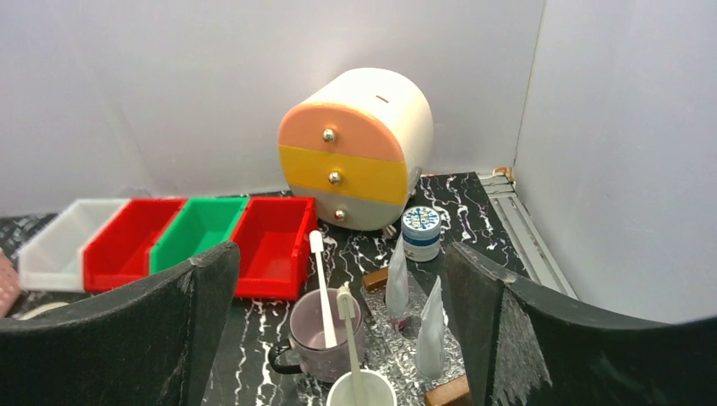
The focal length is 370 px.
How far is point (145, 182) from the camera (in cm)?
80.4
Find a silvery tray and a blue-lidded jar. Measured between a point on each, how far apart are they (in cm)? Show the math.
Silvery tray: pixel (397, 348), depth ≈ 42.7 cm
Blue-lidded jar: pixel (420, 233), depth ≈ 57.2 cm
Gap across the image ≈ 13.4 cm
Depth gap = 57.2 - 42.7 = 14.5 cm
Total distance = √(gap across the image² + depth gap²) = √(13.4² + 14.5²) = 19.7 cm
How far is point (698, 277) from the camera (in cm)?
35.1
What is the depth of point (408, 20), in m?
0.628
